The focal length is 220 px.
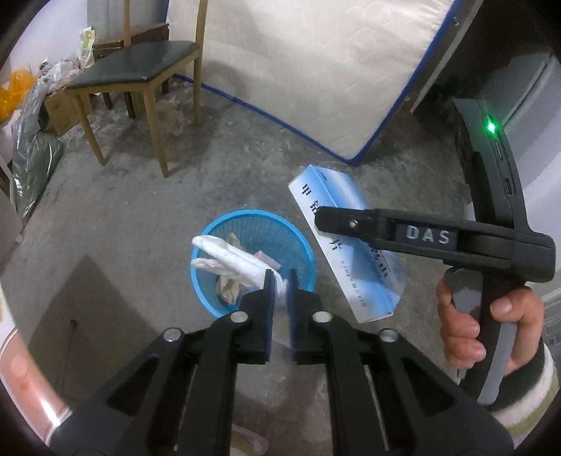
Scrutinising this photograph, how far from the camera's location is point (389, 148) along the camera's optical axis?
3.814ft

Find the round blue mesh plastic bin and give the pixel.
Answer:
[305, 253]

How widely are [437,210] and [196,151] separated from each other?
1.297m

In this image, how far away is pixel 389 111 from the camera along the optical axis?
2.244ft

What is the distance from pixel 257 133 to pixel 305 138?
9.19 inches

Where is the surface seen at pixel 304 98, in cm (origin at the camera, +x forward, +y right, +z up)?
(82.3, 10.0, 54.5)

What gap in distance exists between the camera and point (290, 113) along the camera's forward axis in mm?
912

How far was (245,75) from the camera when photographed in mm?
862

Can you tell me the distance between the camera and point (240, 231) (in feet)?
1.684

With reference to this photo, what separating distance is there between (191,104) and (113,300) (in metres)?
0.979

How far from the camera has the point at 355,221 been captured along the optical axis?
5.20 inches

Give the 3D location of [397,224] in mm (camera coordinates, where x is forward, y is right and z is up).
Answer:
(96, 57, -1)

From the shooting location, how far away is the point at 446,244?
8.1 cm

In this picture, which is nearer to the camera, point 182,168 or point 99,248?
point 99,248

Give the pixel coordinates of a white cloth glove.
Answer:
(230, 257)

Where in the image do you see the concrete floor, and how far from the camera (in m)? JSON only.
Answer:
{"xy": [139, 209], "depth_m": 0.622}

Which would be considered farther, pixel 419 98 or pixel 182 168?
pixel 419 98

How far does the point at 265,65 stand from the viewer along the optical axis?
2.549 ft

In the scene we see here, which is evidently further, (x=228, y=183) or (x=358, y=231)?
(x=228, y=183)

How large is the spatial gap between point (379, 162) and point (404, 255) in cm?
52.7
